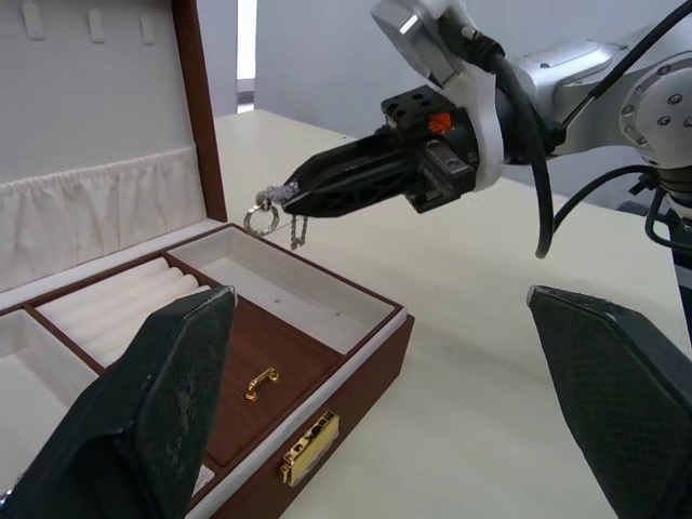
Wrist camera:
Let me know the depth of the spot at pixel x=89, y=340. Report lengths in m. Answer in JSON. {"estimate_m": 0.218}
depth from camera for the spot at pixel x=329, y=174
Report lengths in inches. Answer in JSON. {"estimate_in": 9.0}
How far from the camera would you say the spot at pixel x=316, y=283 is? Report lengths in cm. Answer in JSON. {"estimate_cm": 29.7}
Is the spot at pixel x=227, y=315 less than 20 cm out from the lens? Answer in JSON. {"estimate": true}
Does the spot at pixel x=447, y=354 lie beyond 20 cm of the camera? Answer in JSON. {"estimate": true}
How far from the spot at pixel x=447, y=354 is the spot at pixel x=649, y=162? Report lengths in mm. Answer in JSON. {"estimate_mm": 180}
